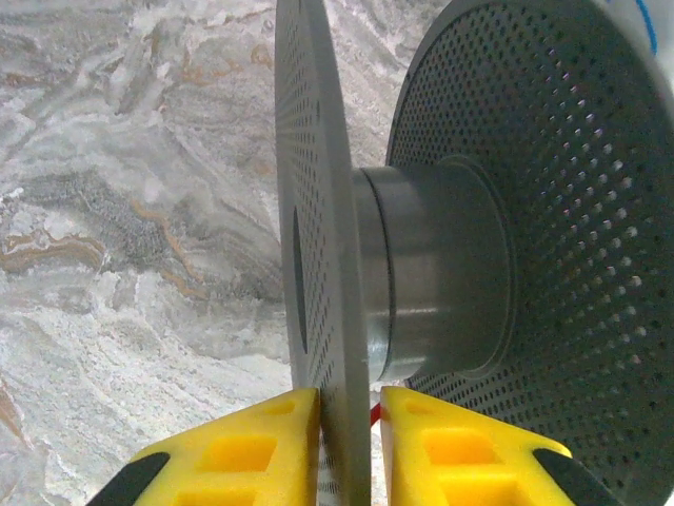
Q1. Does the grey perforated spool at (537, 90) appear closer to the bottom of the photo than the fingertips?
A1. nope

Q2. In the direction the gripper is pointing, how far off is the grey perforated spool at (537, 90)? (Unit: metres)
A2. about 0.04 metres

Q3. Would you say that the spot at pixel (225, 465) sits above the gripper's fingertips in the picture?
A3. nope

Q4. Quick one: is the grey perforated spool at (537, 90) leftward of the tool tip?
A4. nope

